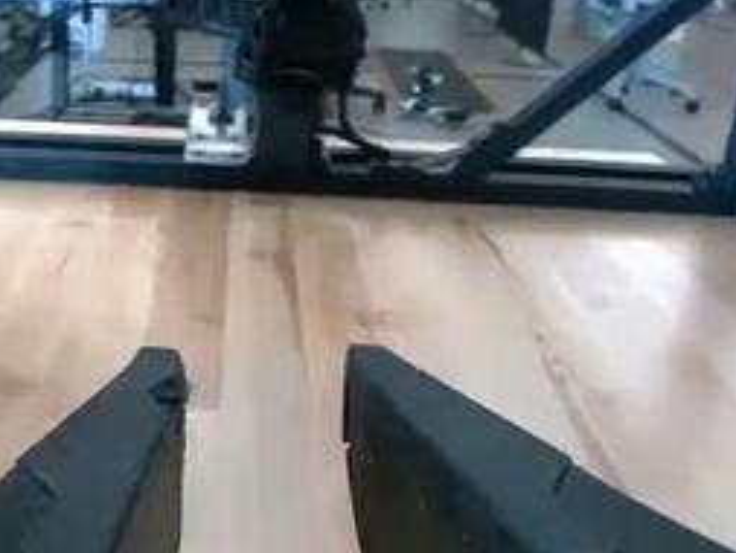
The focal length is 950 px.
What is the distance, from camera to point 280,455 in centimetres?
42.1

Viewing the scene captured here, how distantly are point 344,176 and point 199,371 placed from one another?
31.4 cm

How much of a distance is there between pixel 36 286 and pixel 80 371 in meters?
0.11

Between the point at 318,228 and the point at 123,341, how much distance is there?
0.736ft

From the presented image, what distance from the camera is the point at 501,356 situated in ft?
1.76

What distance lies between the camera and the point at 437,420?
87 millimetres

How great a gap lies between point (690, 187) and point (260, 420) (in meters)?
0.49

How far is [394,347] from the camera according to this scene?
531 millimetres

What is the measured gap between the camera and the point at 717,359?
0.56 m

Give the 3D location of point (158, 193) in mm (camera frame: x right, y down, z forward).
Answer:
(-164, -65, 722)

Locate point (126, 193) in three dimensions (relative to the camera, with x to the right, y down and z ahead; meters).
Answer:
(-0.188, -0.064, 0.715)

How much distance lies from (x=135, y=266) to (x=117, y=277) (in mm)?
24

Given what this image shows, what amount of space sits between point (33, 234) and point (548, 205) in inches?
16.03

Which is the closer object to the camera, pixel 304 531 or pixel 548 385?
pixel 304 531

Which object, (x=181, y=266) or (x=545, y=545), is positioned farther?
(x=181, y=266)

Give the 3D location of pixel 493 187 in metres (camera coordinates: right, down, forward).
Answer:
(0.095, -0.071, 0.778)

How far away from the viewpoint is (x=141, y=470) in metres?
0.07

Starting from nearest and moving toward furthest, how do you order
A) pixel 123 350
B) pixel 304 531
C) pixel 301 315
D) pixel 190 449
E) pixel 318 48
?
pixel 304 531 < pixel 190 449 < pixel 123 350 < pixel 301 315 < pixel 318 48

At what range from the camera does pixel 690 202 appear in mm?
802

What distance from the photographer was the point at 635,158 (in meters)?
0.88

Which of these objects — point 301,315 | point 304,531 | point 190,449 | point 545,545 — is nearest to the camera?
point 545,545

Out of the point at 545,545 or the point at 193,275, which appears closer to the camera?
the point at 545,545

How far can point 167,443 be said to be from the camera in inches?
3.13
